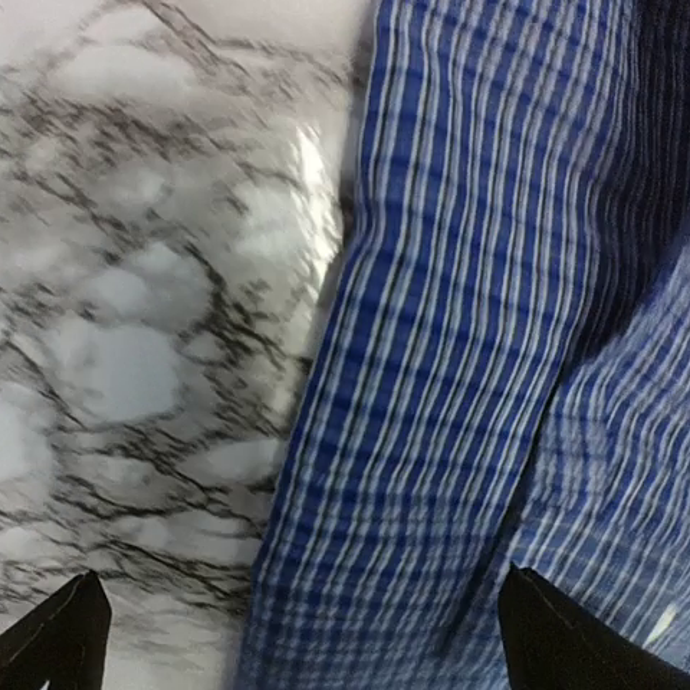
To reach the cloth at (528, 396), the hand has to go right.
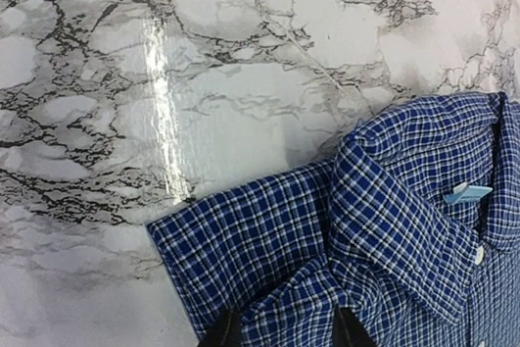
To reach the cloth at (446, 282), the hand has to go right.
